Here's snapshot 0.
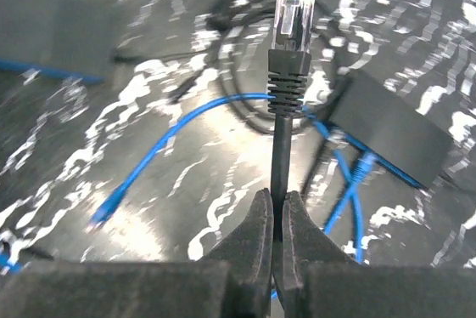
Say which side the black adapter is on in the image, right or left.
Right.
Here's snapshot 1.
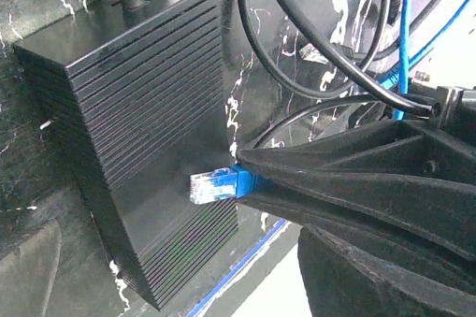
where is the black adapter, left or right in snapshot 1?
Left.
